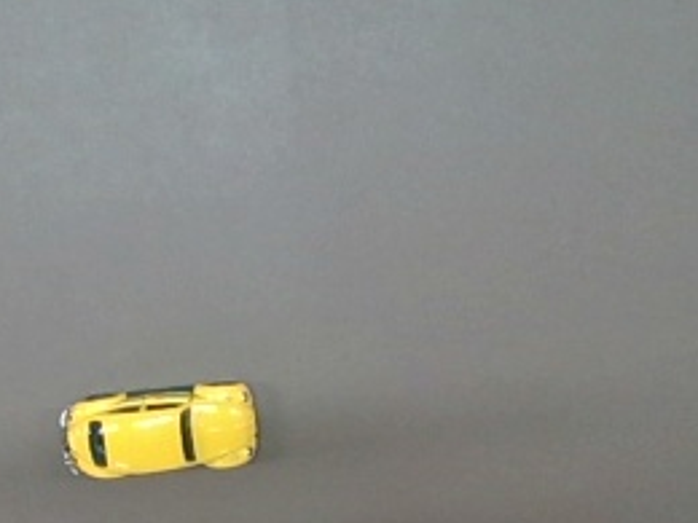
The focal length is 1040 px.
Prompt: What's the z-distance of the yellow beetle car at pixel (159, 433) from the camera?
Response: It's roughly 56.8 centimetres from the lens.

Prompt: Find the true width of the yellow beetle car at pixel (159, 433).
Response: 4.4 centimetres

